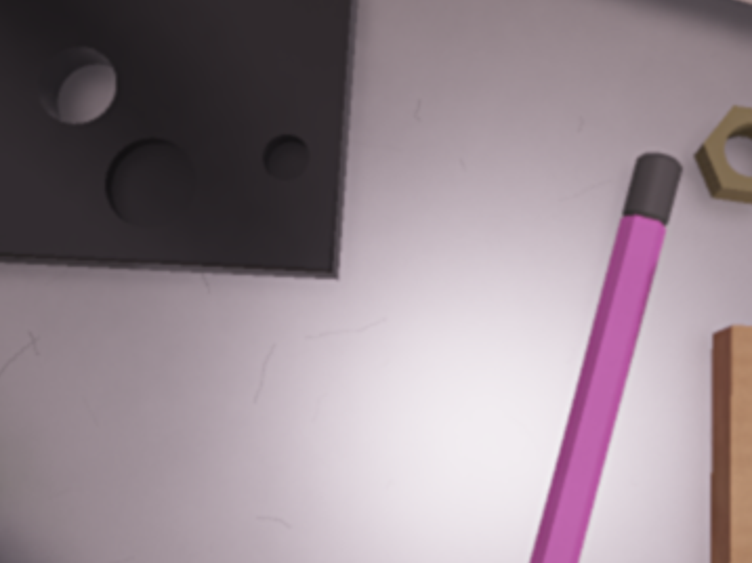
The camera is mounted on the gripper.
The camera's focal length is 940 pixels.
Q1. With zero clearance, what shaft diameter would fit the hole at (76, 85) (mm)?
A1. 15

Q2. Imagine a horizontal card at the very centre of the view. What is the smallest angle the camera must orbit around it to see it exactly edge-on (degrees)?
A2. 79

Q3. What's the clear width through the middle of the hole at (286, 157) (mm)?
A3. 9

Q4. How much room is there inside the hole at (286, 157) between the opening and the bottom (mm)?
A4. 5

